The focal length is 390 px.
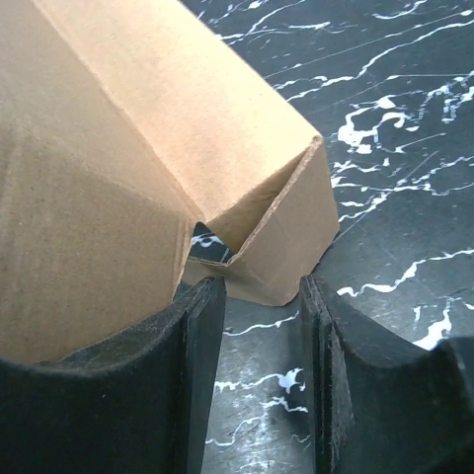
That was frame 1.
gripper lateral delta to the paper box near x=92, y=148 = left by 4.3 cm
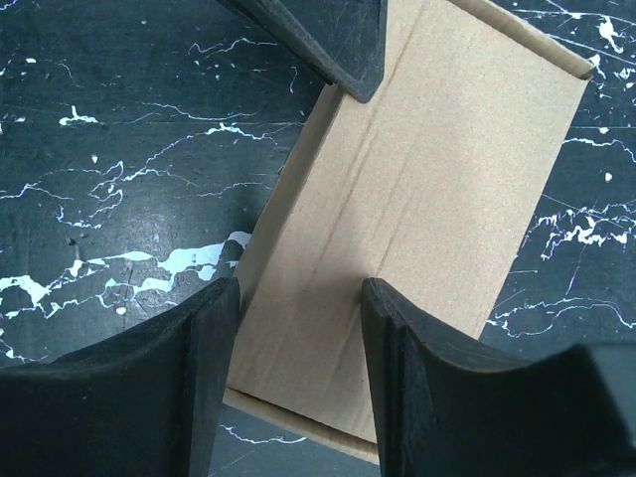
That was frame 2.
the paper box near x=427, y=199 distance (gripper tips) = 6.1 cm
